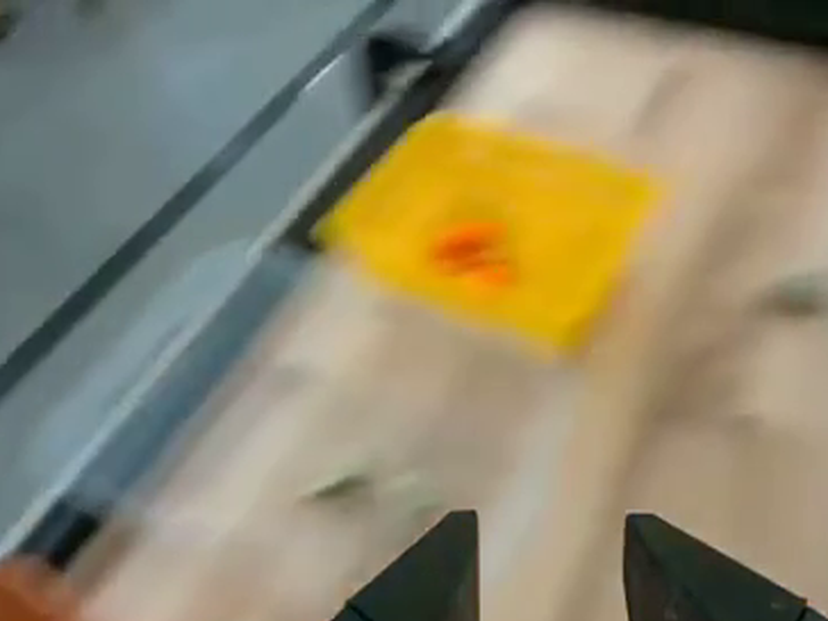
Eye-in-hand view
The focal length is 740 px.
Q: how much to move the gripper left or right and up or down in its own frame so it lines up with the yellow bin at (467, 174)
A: 0.024 m left, 0.041 m up
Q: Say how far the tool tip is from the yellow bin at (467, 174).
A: Roughly 0.391 m
